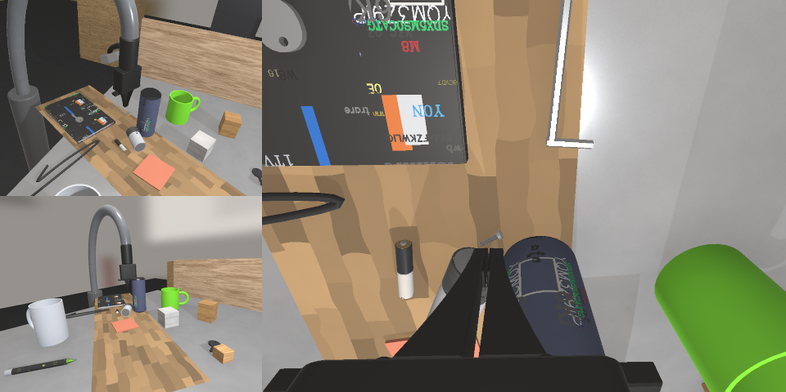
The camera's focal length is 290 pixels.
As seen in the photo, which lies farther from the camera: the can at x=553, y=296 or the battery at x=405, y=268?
the battery
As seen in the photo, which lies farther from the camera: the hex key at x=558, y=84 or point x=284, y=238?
point x=284, y=238
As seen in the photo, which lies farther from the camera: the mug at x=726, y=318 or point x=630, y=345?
point x=630, y=345
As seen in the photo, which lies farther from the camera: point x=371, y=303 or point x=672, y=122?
point x=371, y=303
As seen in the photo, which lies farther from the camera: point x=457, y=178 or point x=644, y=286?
point x=644, y=286
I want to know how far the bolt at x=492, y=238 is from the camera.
19.2 centimeters
